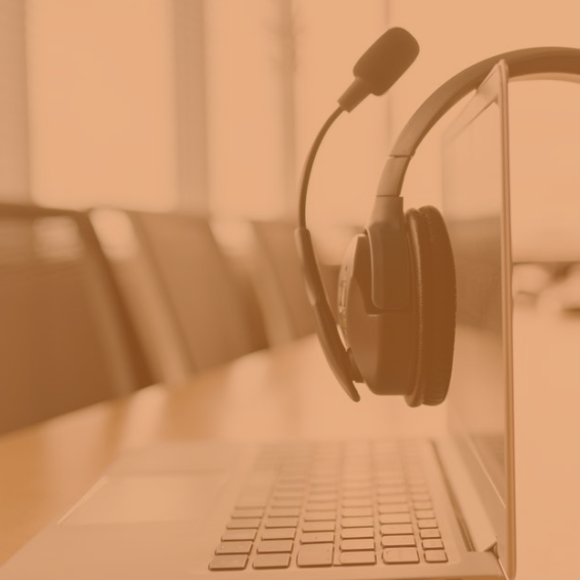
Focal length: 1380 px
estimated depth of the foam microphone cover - 24.6 inches
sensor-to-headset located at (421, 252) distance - 22.4 inches
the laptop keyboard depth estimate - 23.4 inches
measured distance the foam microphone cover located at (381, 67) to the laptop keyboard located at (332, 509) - 7.8 inches
